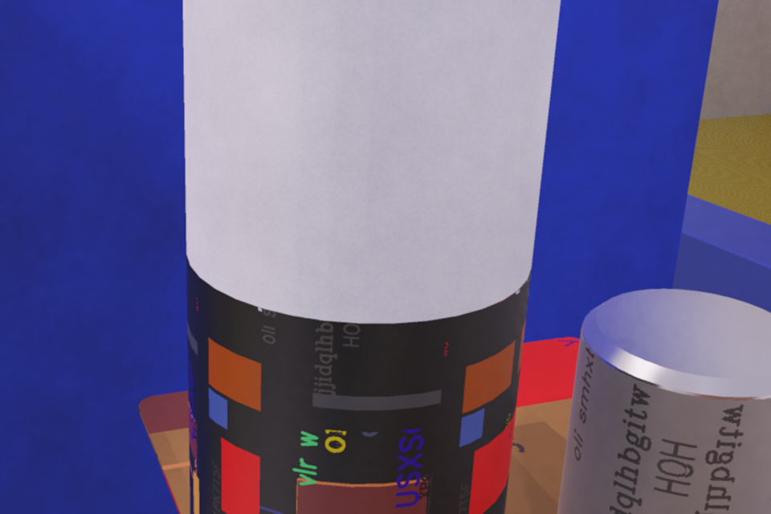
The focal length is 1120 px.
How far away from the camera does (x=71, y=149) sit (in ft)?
1.966

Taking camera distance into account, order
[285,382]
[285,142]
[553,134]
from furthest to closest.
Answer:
[553,134]
[285,382]
[285,142]

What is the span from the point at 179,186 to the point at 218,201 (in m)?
0.402

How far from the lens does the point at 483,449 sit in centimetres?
27.8

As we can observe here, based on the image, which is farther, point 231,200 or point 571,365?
point 571,365

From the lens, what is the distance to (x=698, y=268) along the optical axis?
221.4 centimetres

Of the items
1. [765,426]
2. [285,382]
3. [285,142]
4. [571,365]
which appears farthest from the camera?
[571,365]

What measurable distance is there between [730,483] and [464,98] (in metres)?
0.172

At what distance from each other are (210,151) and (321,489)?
0.273ft

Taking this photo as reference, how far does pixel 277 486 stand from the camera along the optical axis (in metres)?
0.268

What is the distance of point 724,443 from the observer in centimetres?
33.5

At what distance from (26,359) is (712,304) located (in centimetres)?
39.7

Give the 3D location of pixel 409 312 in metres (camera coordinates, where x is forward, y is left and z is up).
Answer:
(0.249, -0.005, -0.012)

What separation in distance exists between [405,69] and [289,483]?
0.103 m

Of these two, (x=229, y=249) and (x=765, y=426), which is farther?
(x=765, y=426)

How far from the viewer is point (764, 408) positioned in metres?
0.333

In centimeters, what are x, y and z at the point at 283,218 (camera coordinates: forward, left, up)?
(24.3, 2.2, 0.8)

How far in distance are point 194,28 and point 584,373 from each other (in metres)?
0.179

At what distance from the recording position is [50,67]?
1.894ft

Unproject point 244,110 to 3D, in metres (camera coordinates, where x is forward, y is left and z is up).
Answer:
(0.239, 0.030, 0.031)

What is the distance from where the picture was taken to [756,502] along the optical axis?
34.7 cm

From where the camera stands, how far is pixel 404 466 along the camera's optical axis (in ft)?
0.868

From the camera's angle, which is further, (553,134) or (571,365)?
(553,134)
